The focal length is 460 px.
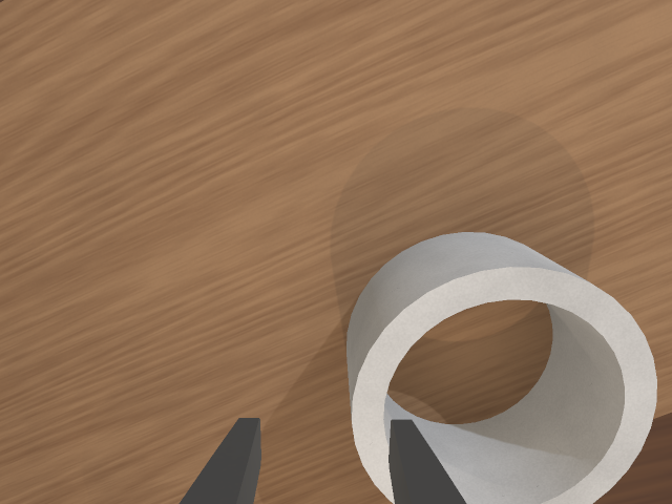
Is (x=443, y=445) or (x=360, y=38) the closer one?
(x=360, y=38)

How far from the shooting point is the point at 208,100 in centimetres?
16.5

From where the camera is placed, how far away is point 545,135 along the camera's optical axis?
170 mm

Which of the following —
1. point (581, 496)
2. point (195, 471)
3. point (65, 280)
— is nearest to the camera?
point (581, 496)

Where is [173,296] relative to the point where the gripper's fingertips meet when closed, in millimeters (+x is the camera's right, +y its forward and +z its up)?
(-63, 101, 16)

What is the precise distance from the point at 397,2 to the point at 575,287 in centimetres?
11.1

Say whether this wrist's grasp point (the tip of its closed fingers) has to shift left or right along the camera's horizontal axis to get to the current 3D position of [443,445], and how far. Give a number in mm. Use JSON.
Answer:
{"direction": "right", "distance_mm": 45}

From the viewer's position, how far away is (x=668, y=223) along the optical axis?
179 millimetres

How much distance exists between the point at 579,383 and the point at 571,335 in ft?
0.058

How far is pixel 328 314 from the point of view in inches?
7.36

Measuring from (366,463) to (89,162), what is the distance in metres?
0.145

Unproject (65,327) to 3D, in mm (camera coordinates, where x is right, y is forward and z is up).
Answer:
(-110, 187, -31)

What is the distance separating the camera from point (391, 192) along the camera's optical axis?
175 millimetres

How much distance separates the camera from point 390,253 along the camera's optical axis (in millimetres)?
181

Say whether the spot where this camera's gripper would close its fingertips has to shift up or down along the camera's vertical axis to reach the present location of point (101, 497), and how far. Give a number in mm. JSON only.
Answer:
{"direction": "down", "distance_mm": 77}

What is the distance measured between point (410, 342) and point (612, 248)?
0.101m

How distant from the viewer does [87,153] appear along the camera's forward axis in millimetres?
170

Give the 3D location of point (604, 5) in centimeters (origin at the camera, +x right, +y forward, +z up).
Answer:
(9.3, 15.9, 8.5)

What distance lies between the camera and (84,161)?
0.559ft

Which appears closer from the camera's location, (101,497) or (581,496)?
(581,496)

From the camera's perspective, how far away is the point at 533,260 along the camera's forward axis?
0.142m

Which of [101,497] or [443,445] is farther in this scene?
[101,497]

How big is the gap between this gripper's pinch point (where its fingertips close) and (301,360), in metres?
0.110

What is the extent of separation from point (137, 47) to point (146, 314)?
0.329 feet

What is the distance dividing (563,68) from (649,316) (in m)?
0.107

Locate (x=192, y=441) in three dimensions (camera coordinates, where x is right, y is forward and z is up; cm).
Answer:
(-6.3, 20.1, -8.3)

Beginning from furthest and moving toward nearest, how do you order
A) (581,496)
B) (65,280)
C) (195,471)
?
(195,471), (65,280), (581,496)
